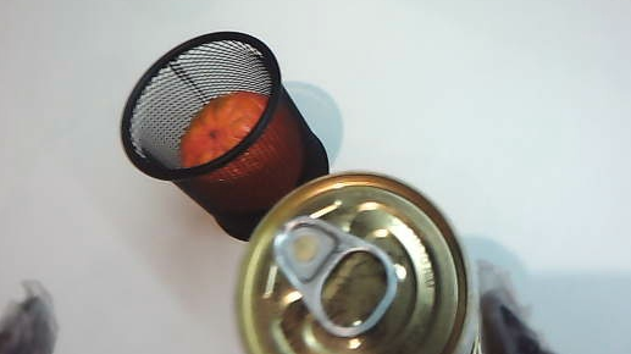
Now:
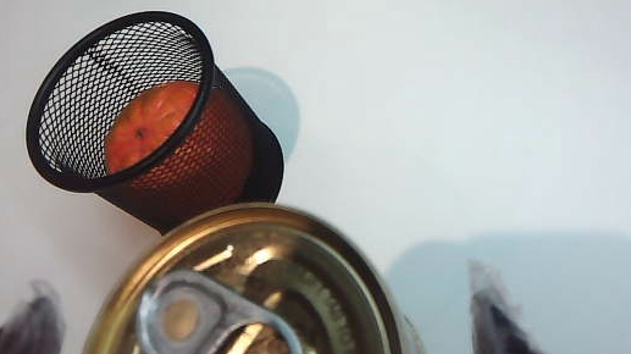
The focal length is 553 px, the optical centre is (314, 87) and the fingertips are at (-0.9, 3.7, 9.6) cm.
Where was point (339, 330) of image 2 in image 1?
[420, 255]
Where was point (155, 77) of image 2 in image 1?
[222, 88]
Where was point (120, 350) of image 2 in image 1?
[262, 271]
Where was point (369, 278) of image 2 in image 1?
[440, 222]
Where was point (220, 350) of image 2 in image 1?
[335, 268]
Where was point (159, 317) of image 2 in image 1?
[290, 247]
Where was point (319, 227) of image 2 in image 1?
[403, 188]
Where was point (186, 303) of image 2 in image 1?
[308, 238]
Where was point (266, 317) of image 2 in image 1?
[367, 246]
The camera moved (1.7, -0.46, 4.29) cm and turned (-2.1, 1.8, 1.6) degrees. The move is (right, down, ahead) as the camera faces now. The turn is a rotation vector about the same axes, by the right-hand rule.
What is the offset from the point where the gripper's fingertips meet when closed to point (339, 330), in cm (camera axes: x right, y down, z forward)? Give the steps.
In image 1: (420, 255)
Lens distortion: small
Corrected for the turn = (420, 255) rotated by (2.1, -1.8, -1.6) degrees = (405, 230)
Shift in y = 230 - 330 = -100 px
Pixels from centre = 230 - 87 = 143 px
Depth = (focal length * move down - pixels from centre * move ahead) / shift = (553 * (-0.46) - 143 * 4.29) / (-100) = (-254.38 - 613.47) / (-100) = -867.85 / (-100) = 8.7 cm
Right of the camera = (x - centre x) * depth / focal length = (339 - 314) * 8.7 / 553 = 0.4 cm
Down from the camera = (y - centre y) * depth / focal length = (330 - 87) * 8.7 / 553 = 3.8 cm
From the fingertips = (right, down, depth) - fingertips = (0.4, 3.8, 8.7) - (-0.9, 3.7, 9.6) = (1.3, 0.1, -0.9) cm
Would the fingertips close on that exact spot? yes
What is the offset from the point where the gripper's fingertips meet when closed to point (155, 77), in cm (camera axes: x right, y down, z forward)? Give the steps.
In image 1: (222, 88)
Lens distortion: small
Corrected for the turn = (222, 88) rotated by (2.1, -1.8, -1.6) degrees = (204, 71)
Shift in x = 204 - 155 = 49 px
Pixels from centre = 204 - 314 = -110 px
Depth = (focal length * move right - pixels from centre * move ahead) / shift = (553 * 1.7 - (-110) * 4.29) / 49 = (940.1 - (-471.9)) / 49 = 1412 / 49 = 28.8 cm
Right of the camera = (x - centre x) * depth / focal length = (155 - 314) * 28.8 / 553 = -8.3 cm
Down from the camera = (y - centre y) * depth / focal length = (77 - 87) * 28.8 / 553 = -0.5 cm
From the fingertips = (right, down, depth) - fingertips = (-8.3, -0.5, 28.8) - (-0.9, 3.7, 9.6) = (-7.4, -4.2, 19.2) cm
Would the fingertips close on that exact spot? no
